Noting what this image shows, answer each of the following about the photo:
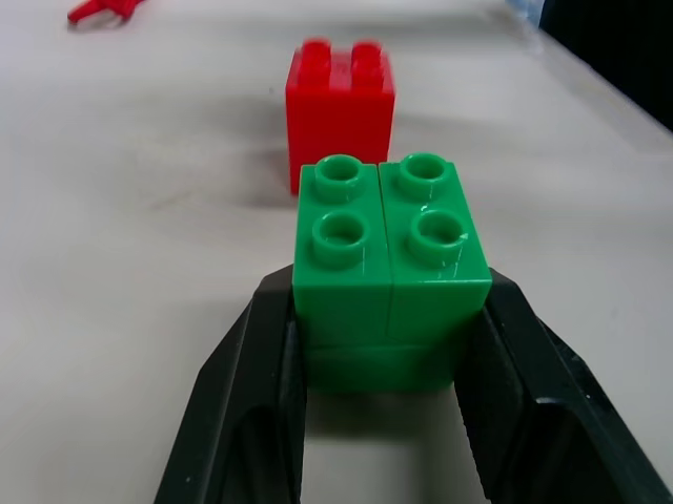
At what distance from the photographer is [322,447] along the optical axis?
7.8cm

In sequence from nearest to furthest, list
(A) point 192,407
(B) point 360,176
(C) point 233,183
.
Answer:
(A) point 192,407 < (B) point 360,176 < (C) point 233,183

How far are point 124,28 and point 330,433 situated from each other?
0.284 m

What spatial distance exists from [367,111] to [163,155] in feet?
0.287

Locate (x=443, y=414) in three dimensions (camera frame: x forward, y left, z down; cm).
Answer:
(8.1, -2.1, 3.2)

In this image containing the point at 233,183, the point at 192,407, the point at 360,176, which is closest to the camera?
the point at 192,407

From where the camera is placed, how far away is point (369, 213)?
3.18 inches

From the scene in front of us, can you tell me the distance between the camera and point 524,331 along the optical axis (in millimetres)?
66

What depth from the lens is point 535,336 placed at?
6.4 centimetres

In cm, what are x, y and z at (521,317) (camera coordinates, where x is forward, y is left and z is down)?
(6.8, -3.0, 1.1)

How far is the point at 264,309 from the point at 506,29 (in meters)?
0.304

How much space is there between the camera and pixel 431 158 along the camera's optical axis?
8.9cm

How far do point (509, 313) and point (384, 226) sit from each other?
27 mm

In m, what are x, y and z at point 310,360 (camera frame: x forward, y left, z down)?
(0.084, 0.005, 0.022)

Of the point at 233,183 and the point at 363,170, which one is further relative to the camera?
the point at 233,183

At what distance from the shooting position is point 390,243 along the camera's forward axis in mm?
75

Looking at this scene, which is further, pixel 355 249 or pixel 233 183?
pixel 233 183

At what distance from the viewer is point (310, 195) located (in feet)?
0.281

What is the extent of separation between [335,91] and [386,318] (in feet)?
0.233

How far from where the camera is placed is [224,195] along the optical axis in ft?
0.474

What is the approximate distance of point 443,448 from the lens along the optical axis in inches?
3.08

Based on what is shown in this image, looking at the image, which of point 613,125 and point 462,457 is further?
point 613,125
